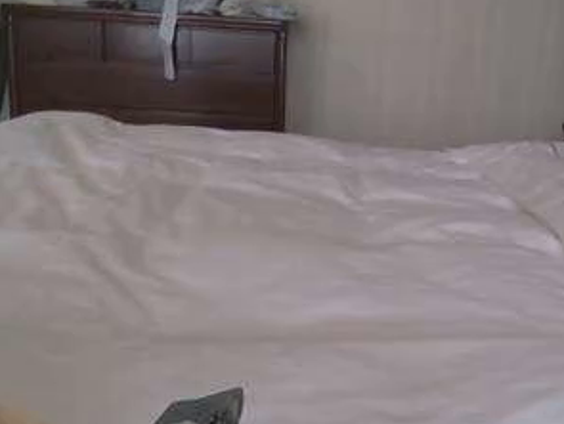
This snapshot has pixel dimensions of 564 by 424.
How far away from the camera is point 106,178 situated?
4.282 ft

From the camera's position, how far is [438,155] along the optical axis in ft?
5.925

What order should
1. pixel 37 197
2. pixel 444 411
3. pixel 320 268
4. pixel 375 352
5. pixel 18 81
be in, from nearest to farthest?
pixel 444 411
pixel 375 352
pixel 320 268
pixel 37 197
pixel 18 81

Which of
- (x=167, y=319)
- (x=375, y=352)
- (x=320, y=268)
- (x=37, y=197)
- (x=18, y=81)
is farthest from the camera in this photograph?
(x=18, y=81)

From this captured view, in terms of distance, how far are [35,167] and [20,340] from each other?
760 mm

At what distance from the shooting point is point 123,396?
0.569 metres

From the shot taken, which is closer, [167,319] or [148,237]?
[167,319]

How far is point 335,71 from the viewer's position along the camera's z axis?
3.759 metres

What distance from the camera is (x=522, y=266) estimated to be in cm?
88.8

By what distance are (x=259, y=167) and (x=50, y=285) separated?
71.2 centimetres

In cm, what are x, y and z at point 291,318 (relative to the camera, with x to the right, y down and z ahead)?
(1.1, 10.5, 74.1)

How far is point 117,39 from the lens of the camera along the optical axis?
10.743 ft

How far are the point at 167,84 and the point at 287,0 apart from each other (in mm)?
633

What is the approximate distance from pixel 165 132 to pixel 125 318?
42.02 inches

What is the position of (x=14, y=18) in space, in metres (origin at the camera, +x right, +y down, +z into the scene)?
(-1.088, -0.798, 3.272)

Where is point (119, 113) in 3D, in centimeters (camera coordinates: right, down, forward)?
(-68.5, -42.1, 335.1)

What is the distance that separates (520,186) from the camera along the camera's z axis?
1.303 m

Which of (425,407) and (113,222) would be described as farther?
(113,222)

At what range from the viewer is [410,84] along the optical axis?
3.756 metres

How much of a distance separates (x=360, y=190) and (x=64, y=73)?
2.309 meters

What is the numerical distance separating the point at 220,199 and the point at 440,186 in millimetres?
425

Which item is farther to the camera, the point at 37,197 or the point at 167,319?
the point at 37,197

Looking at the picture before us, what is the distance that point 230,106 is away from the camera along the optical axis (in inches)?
131.01
